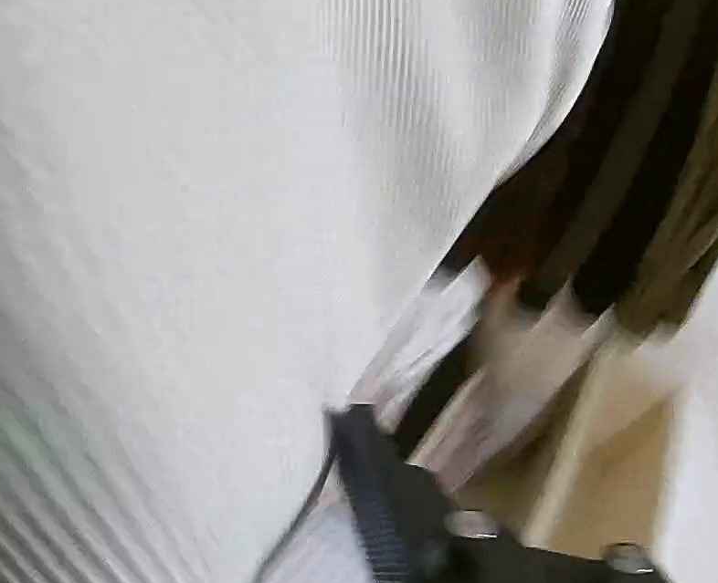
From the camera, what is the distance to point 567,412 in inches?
47.84

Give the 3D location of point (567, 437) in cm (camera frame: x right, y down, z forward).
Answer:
(44.4, 29.6, 108.7)

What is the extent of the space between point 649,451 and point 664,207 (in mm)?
1226

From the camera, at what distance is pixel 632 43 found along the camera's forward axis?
7.99 inches

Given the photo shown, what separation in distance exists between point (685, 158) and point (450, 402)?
2.910 ft

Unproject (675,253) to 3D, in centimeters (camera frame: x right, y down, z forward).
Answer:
(14.8, -1.6, 23.0)

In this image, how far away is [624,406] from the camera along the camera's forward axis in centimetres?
138.0

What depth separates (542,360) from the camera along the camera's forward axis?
1.130m

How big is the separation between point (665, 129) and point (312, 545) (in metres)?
0.737

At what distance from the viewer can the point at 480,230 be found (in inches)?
10.71

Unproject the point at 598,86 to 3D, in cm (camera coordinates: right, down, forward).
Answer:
(10.8, -8.5, 21.8)

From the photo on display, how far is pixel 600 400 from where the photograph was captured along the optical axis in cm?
141.1

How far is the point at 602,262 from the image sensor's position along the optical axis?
25.2cm

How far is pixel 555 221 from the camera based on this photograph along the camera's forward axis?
0.253 meters

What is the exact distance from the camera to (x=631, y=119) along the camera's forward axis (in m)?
0.216
